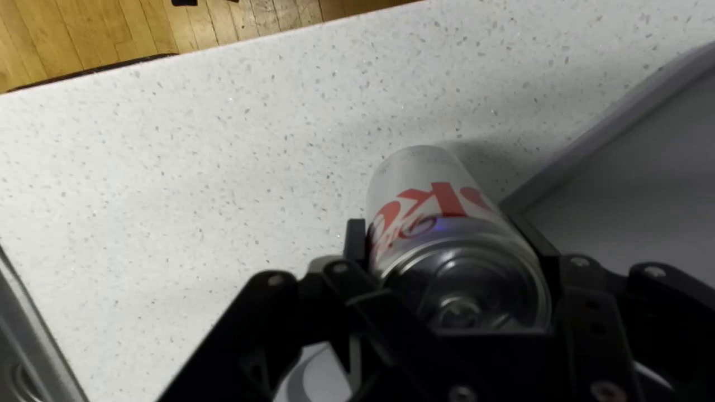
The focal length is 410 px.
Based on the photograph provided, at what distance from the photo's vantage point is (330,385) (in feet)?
1.087

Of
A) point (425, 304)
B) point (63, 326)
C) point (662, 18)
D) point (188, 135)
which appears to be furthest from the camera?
point (63, 326)

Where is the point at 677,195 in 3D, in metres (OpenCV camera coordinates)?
(0.193, -0.004, 0.250)

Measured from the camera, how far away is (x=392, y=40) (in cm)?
23.7

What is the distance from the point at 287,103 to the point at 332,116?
0.096 feet

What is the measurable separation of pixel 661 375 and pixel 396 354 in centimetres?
8.1

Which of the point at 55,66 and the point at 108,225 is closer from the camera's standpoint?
the point at 108,225

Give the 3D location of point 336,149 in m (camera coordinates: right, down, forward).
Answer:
(-0.015, -0.033, 0.263)

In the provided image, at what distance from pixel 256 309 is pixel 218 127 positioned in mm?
191

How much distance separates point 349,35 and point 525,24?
0.098 m

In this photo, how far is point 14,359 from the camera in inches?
14.60

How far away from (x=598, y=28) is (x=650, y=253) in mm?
147

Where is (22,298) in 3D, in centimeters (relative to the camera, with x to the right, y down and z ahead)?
(-27.9, 8.0, 33.9)

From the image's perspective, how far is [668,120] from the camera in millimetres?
235

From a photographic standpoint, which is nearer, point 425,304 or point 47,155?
point 425,304

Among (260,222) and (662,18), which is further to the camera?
(260,222)

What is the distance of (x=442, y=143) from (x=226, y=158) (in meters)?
0.142

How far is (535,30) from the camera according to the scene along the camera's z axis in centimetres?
22.7

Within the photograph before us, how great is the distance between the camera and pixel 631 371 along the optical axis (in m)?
0.074

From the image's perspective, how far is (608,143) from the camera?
237 millimetres

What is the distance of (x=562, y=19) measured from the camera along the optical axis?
224 millimetres

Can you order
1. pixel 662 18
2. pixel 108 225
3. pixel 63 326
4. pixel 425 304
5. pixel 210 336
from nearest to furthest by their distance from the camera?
pixel 210 336, pixel 425 304, pixel 662 18, pixel 108 225, pixel 63 326

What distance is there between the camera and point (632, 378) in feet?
0.238
